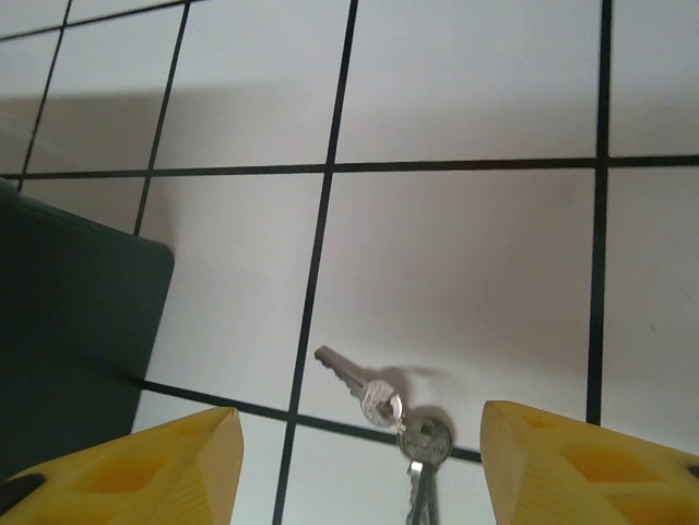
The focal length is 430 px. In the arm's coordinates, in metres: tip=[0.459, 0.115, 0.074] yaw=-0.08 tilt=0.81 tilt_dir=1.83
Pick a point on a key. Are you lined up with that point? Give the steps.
Key: pixel (356, 382)
Going straight down, the gripper lands at: (417, 414)
Gap right in the image ≈ -0.022 m
Gap up in the image ≈ 0.010 m
Image right, in the arm's axes = (cos(yaw), sin(yaw)) = (cos(-0.08), sin(-0.08)) = (0.997, -0.080)
Image up, in the arm's axes = (-sin(yaw), cos(yaw)) = (0.080, 0.997)
Move = gap right * image right + gap up * image up = -0.022 * (0.997, -0.080) + 0.010 * (0.080, 0.997) = (-0.021, 0.012) m
Goal = tip + move = (0.459, 0.115) + (-0.021, 0.012) = (0.438, 0.127) m
Distance to move = sqrt((-0.021)^2 + 0.012^2) = 0.024 m
Lined up (within 0.02 m)? 0.024 >= 0.02, so no
